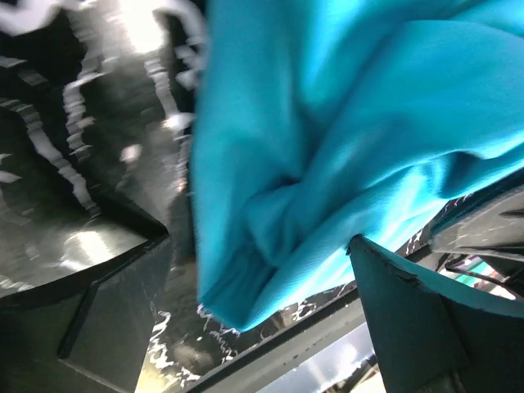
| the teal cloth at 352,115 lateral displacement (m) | 0.035 right |
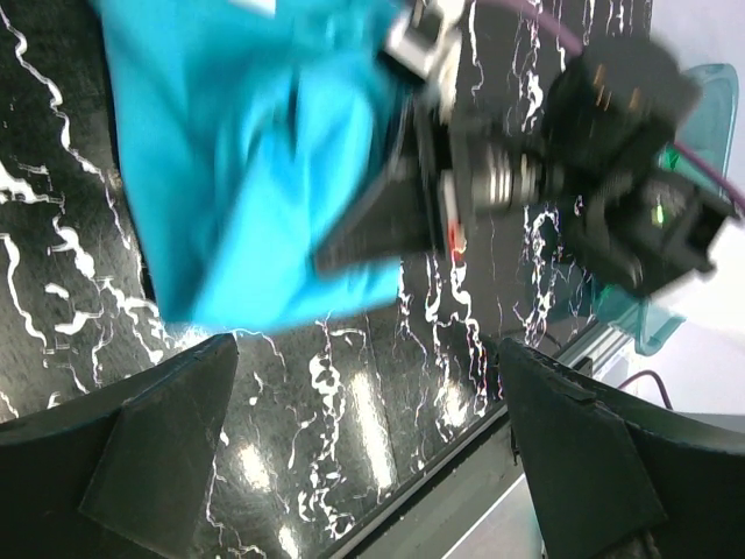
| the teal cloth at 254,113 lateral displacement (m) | 0.064 left |
